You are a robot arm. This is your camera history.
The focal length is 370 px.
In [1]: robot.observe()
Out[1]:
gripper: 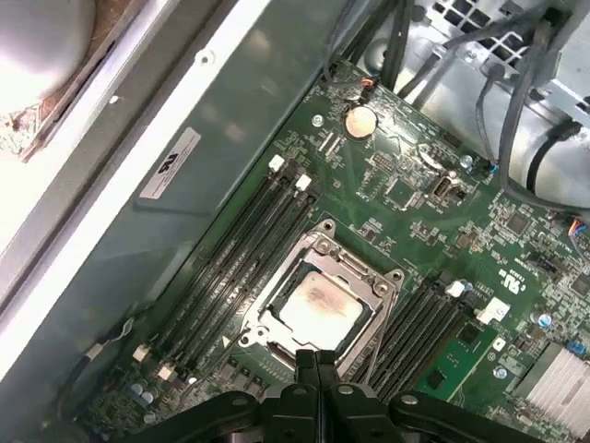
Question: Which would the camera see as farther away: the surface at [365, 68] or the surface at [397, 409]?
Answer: The surface at [365, 68], I'd say.

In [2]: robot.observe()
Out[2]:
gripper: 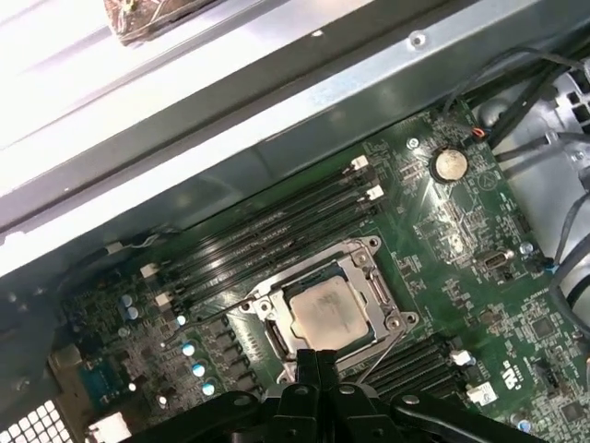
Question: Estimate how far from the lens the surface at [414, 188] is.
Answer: Close to 23.9 cm.

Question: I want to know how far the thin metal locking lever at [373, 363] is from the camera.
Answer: Its depth is about 23.9 cm.

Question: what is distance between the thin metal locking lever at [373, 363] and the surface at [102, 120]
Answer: About 25.8 cm apart.

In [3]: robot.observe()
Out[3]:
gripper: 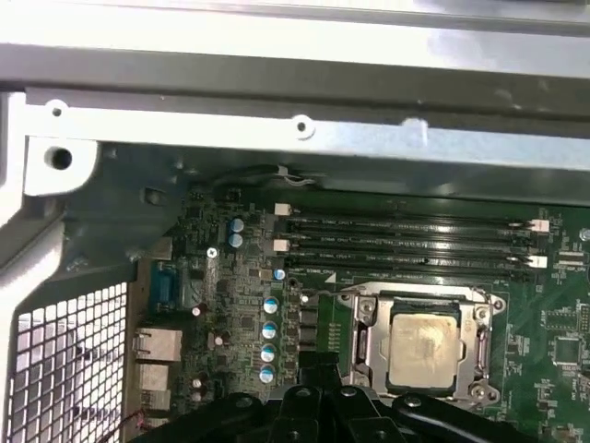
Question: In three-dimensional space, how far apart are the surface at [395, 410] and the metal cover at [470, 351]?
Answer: It comes to 13.4 cm.

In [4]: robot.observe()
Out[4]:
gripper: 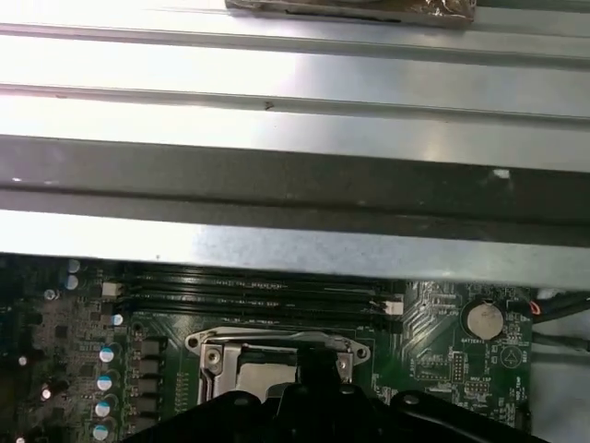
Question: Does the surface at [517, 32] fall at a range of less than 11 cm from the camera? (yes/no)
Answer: no

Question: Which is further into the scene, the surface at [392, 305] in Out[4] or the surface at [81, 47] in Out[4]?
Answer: My answer is the surface at [81, 47] in Out[4].

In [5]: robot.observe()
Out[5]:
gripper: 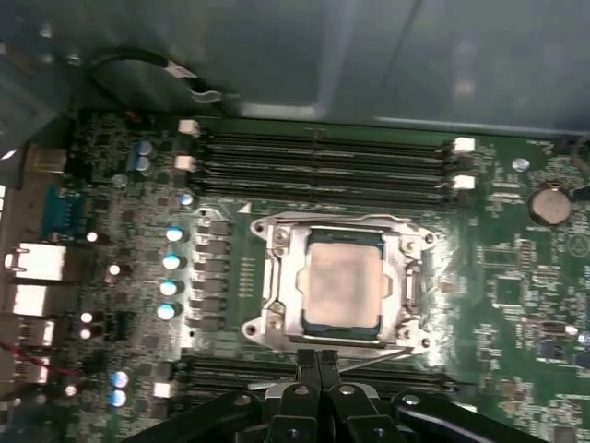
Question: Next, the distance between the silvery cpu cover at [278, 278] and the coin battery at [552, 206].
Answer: approx 15.5 cm

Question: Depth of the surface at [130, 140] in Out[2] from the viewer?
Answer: Maybe 9.2 cm.

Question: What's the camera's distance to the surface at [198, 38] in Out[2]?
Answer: The camera is 26.6 cm from the surface at [198, 38] in Out[2].

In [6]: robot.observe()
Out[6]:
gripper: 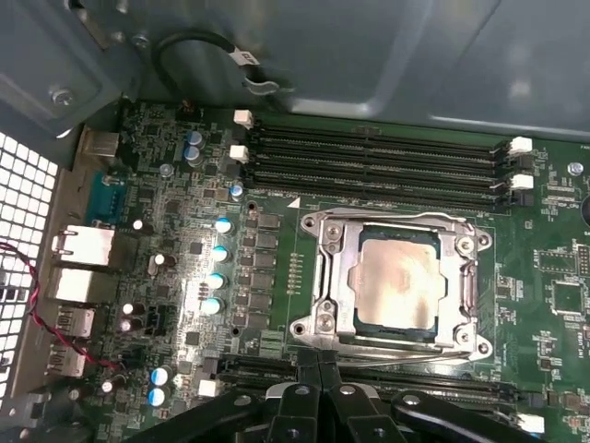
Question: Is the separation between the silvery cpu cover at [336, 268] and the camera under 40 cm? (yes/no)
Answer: yes

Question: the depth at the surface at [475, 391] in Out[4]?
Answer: Looks like 20.3 cm.

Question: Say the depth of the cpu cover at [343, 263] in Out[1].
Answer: 23.5 cm, roughly.

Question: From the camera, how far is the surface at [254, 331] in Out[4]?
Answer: I'd estimate 20.2 cm.

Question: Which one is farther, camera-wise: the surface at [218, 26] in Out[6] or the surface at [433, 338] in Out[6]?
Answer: That's the surface at [433, 338] in Out[6].

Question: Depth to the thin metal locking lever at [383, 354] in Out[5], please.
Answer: Roughly 19.3 cm from the viewpoint.

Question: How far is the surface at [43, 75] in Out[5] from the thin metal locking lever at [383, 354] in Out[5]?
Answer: I get 20.4 cm.

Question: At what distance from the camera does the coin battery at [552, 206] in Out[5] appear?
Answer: 19.9 cm.

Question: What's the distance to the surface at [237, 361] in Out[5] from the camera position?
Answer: I'd estimate 19.4 cm.

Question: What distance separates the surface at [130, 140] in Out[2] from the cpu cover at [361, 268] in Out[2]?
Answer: Somewhere around 17.3 cm.

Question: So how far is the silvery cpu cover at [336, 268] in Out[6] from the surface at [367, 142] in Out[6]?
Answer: Estimated: 7.2 cm.

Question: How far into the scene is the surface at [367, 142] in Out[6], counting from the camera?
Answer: About 20.2 cm from the camera.

